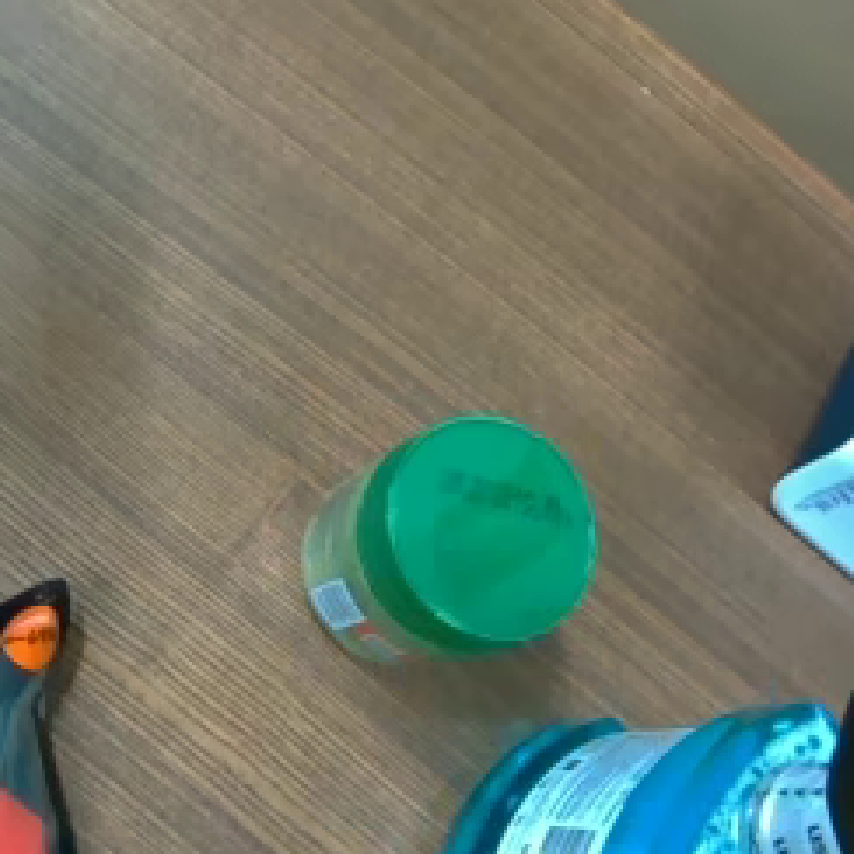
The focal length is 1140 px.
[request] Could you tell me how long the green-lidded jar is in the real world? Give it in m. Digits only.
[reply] 0.092
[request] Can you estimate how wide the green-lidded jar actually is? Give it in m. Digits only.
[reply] 0.061
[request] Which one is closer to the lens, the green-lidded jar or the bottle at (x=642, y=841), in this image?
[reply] bottle
